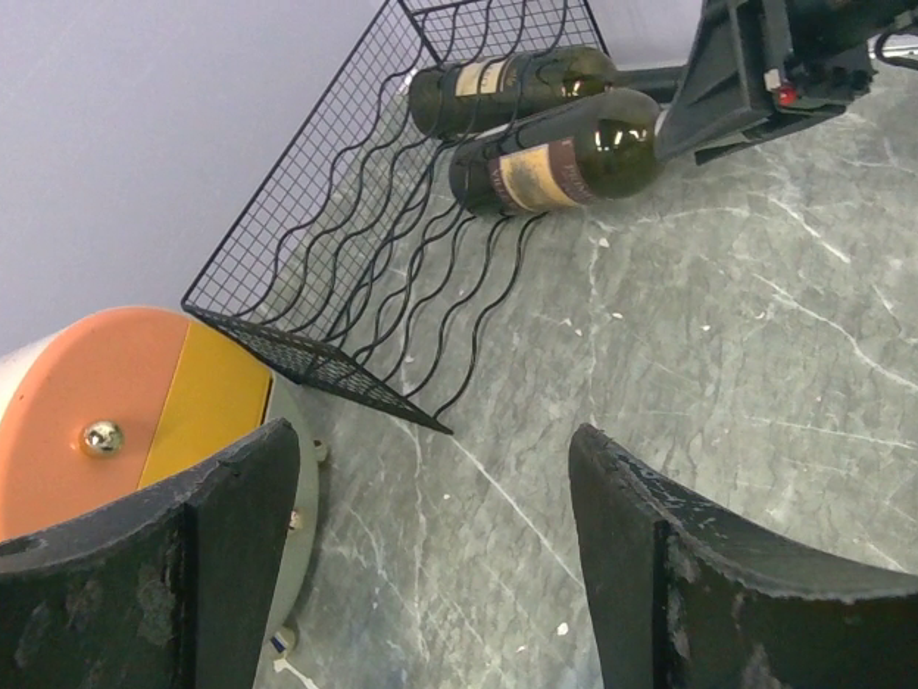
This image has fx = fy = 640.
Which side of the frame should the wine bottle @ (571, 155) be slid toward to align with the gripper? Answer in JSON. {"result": "left"}
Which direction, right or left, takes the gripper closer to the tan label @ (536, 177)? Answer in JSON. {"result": "right"}
